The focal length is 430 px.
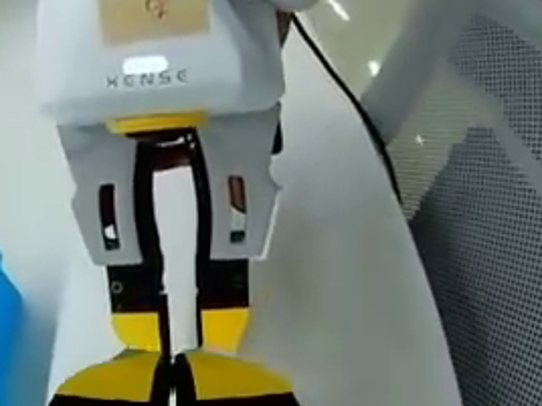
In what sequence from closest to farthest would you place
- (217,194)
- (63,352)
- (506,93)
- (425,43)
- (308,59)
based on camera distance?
(217,194)
(63,352)
(506,93)
(425,43)
(308,59)

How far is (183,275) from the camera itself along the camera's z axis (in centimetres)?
26.5

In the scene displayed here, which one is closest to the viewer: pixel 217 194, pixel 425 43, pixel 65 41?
pixel 65 41

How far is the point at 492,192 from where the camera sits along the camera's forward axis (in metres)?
0.28

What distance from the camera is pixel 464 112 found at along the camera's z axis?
305mm

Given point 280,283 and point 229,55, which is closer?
point 229,55

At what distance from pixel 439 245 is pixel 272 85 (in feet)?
0.86

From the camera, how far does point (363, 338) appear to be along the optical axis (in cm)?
24.3

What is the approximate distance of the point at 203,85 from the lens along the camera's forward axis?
0.294 ft

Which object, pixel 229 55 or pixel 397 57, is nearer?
pixel 229 55

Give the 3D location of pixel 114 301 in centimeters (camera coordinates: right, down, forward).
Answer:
(-6.3, 4.2, 16.5)

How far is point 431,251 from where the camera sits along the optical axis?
0.34m

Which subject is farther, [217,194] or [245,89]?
[217,194]

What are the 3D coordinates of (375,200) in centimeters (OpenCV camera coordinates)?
(7.7, 0.0, 30.8)

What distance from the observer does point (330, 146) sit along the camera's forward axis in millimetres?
342

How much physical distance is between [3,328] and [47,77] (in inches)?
7.56

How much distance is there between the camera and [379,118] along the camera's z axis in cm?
37.2

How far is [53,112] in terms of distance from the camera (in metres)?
0.09

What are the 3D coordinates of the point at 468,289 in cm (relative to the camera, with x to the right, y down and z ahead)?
(14.6, 6.4, 28.5)

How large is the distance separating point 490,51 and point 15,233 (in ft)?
1.23

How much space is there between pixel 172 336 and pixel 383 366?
12.5 centimetres

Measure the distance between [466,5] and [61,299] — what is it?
0.35 metres

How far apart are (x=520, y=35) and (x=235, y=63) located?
253 millimetres
